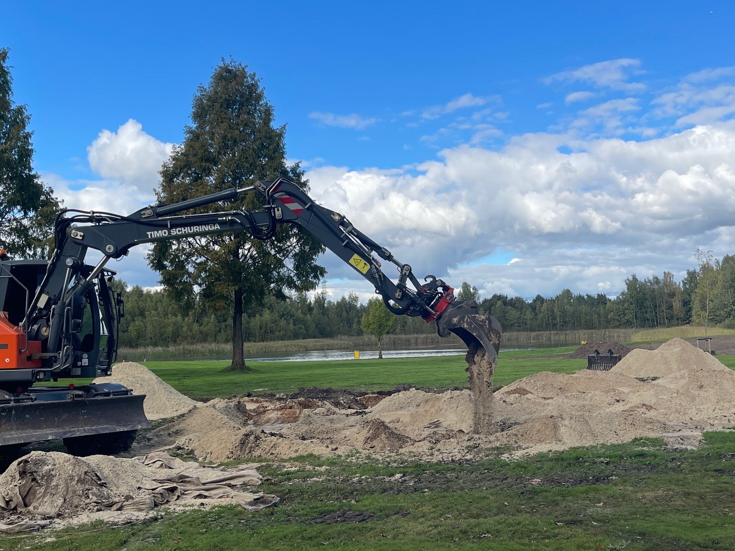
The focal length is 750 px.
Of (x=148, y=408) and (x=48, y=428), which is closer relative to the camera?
(x=48, y=428)

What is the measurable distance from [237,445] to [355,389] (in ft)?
41.4

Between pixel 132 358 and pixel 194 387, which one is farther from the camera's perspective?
pixel 132 358

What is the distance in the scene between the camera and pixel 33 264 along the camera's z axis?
14.7 meters

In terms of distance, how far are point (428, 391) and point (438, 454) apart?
10.7 meters

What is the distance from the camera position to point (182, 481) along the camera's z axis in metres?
11.6

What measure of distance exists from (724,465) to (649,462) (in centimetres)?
117

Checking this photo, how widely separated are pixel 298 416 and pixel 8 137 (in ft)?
61.2

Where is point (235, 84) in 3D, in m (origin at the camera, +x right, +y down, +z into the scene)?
(-6.62, -9.59, 38.25)

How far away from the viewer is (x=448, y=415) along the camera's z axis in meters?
17.3

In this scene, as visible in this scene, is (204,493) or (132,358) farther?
(132,358)

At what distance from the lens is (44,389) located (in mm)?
13854

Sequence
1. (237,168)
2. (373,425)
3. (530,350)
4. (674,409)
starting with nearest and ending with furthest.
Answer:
1. (373,425)
2. (674,409)
3. (237,168)
4. (530,350)

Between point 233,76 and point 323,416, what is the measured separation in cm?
2421

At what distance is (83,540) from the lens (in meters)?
8.84

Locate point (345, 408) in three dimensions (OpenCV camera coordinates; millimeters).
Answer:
(-616, 3758, 21163)

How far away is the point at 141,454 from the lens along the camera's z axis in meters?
15.4

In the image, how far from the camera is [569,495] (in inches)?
413

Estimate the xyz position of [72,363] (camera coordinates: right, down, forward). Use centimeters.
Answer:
(-559, 168, 1435)

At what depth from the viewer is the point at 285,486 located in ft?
38.8

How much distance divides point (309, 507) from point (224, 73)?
31798 millimetres

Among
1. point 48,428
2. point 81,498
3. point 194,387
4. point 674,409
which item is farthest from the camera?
point 194,387

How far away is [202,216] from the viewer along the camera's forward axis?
15142mm
